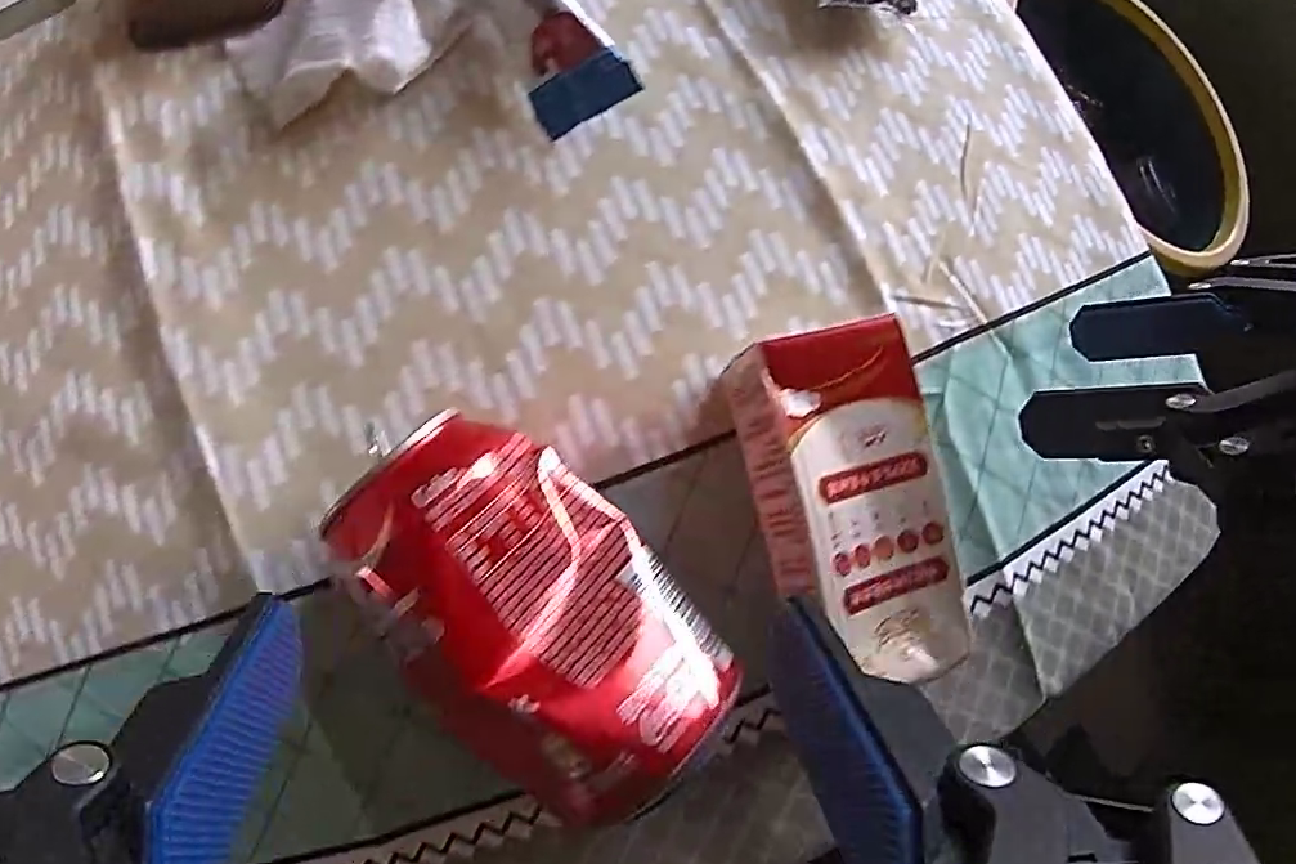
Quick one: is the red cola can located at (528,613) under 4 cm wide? Nope
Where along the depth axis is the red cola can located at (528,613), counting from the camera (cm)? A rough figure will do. 19 cm
